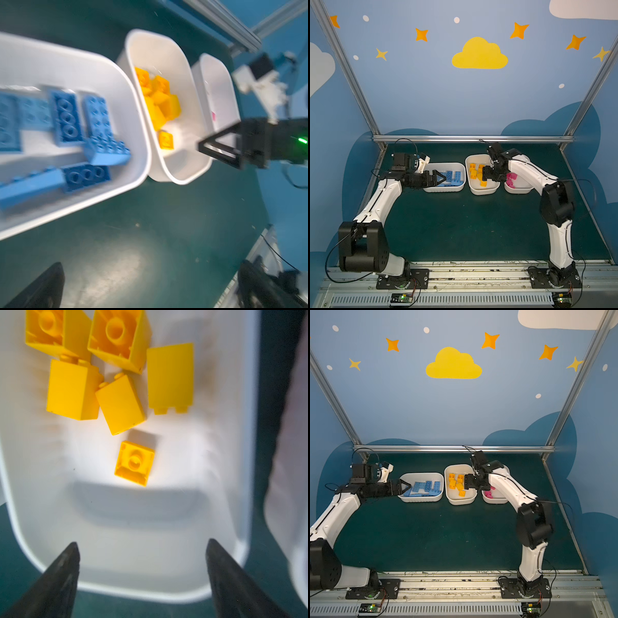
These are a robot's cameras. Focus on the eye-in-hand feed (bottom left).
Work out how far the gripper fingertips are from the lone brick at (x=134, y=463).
3.1 in
